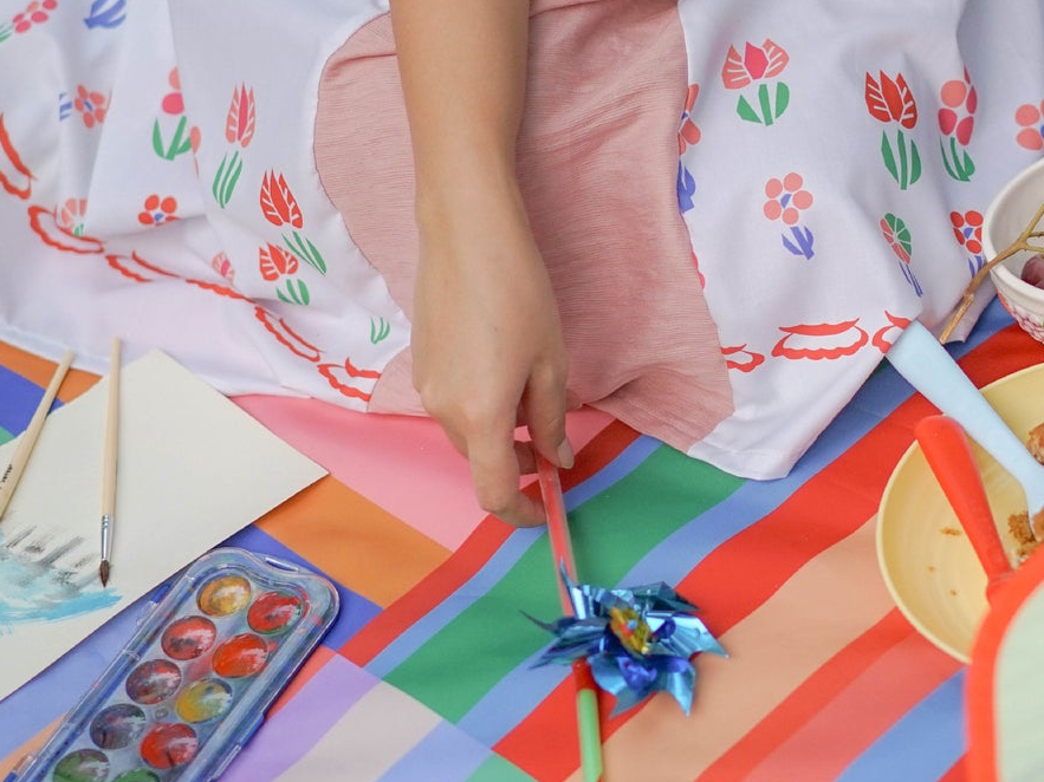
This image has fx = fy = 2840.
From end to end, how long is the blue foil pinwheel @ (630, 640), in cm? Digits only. 8
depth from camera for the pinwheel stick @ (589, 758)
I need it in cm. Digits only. 126
